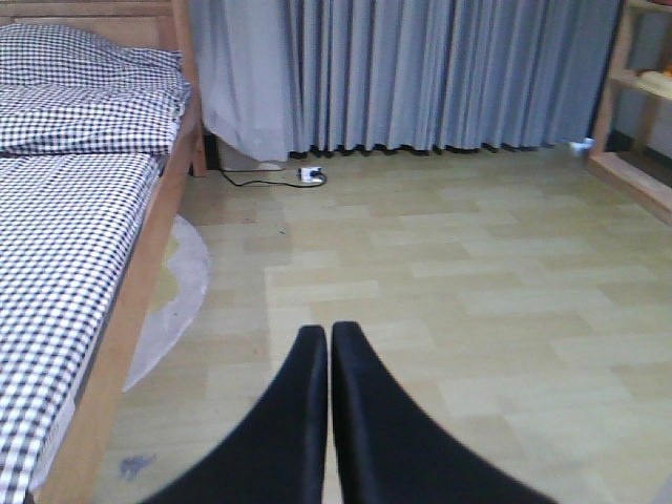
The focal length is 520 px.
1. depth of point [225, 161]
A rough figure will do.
259 centimetres
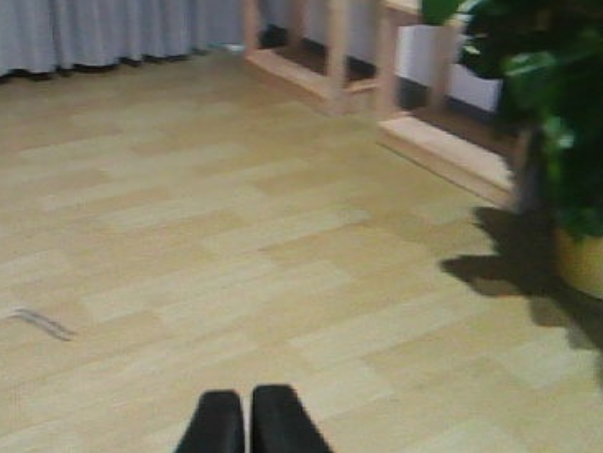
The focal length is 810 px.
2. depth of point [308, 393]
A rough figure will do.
157 centimetres
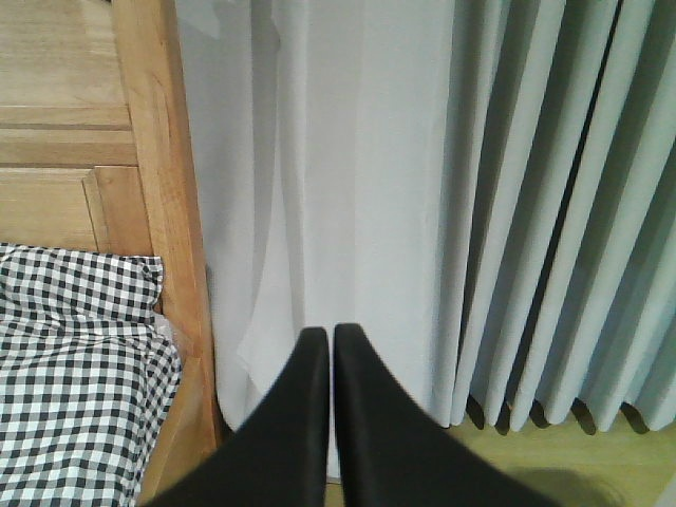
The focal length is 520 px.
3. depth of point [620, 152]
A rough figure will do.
98 centimetres
